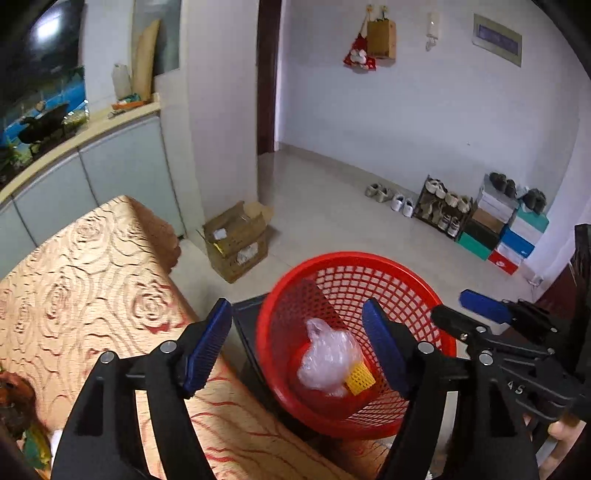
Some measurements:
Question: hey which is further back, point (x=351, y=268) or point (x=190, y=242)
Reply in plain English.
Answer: I'd go with point (x=190, y=242).

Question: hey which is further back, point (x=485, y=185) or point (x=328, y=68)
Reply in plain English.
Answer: I'd go with point (x=328, y=68).

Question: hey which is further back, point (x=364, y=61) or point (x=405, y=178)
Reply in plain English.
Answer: I'd go with point (x=405, y=178).

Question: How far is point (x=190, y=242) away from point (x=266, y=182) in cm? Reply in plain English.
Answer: Just about 81 cm.

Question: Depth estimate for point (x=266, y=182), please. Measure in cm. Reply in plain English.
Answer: 175 cm or so.

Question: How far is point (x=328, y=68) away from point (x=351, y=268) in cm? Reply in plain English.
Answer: About 193 cm.

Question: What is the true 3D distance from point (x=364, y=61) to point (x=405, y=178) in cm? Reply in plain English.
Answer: I get 100 cm.

